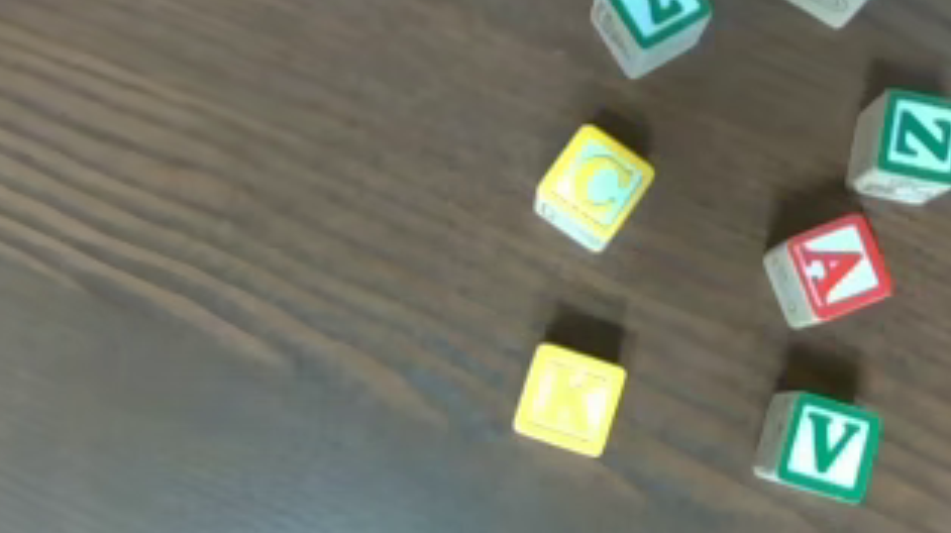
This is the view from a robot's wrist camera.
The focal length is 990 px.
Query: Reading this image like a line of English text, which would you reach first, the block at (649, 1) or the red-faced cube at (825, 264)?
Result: the block
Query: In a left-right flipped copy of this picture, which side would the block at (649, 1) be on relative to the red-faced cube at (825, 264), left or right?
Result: right
